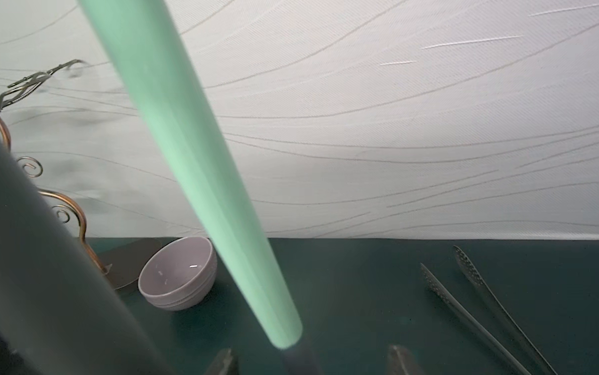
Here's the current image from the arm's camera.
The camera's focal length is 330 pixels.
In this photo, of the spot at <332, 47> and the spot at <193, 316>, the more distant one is the spot at <193, 316>.
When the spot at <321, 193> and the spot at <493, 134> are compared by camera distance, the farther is the spot at <321, 193>.
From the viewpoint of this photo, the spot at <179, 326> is 51.1cm away.
